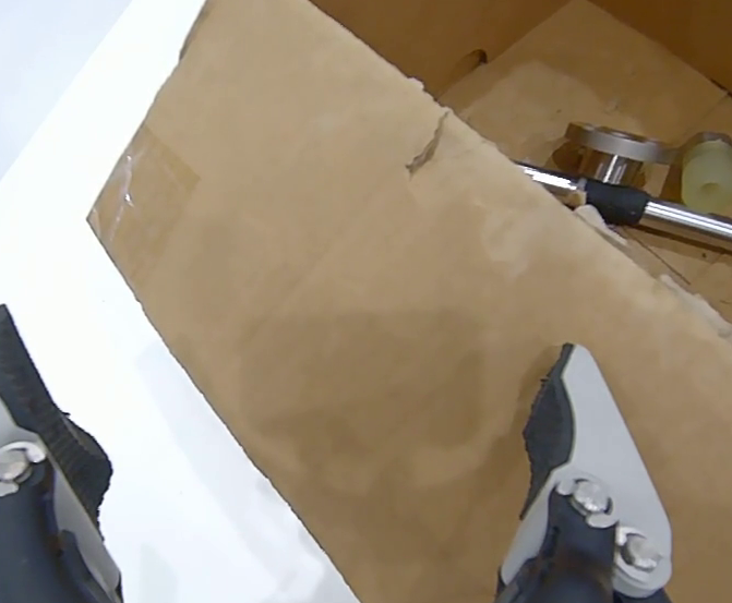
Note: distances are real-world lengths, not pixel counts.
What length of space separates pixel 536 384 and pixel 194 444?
0.21m

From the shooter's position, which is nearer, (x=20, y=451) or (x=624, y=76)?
(x=20, y=451)

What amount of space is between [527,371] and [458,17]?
22.5 cm

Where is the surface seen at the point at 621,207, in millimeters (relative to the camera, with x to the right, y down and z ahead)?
(129, -48, 285)

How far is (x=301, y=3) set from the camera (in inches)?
5.33

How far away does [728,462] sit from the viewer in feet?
0.35

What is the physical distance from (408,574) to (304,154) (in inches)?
4.17

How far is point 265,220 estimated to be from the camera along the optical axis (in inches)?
5.40

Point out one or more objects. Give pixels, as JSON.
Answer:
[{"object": "round metal disc", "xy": [609, 148]}]

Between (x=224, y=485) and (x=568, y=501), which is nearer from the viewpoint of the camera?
(x=568, y=501)

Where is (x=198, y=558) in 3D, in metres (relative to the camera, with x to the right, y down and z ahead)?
(-0.083, 0.128, 0.245)

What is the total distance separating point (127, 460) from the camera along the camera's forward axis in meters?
0.26

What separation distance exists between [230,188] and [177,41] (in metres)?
0.30

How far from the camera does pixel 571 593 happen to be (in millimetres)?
70

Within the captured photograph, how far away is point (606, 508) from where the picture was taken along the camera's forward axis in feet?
0.25

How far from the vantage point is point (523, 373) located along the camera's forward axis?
11.6cm

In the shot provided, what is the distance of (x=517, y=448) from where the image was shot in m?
0.12

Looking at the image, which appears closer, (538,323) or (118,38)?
(538,323)
